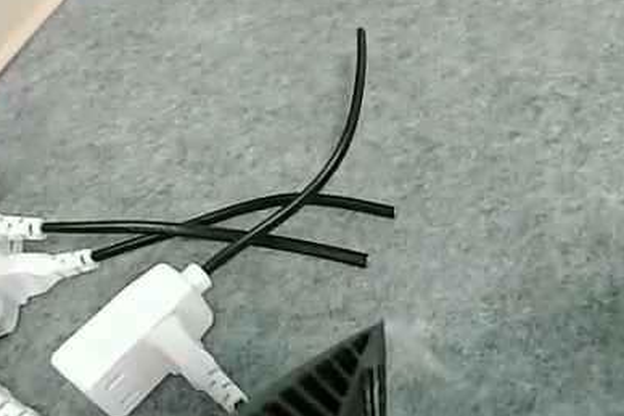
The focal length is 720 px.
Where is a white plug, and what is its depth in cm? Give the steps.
Pixel: (142, 339)
Opposite edges: (67, 377), (203, 335)
Apparent size = sqrt((203 - 67)**2 + (377 - 335)**2) = 142 px
Physical size ~ 4.6 cm
Distance = focal length * physical size / apparent size = 720 * 4.6 / 142 = 23.3 cm
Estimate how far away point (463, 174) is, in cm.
27.7
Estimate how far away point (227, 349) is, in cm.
25.6
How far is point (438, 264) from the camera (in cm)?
25.6
